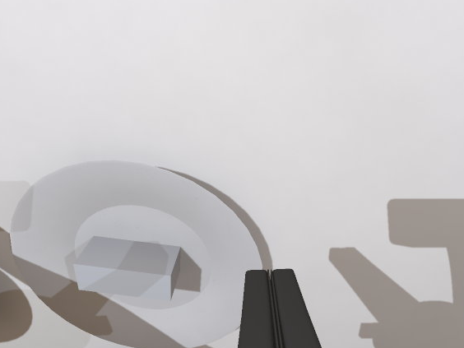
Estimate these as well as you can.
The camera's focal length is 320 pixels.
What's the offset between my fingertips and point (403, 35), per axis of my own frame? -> right by 9 centimetres / up by 9 centimetres / forward by 12 centimetres
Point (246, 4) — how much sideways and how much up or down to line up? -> left by 1 centimetre / up by 11 centimetres
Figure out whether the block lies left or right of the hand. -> left
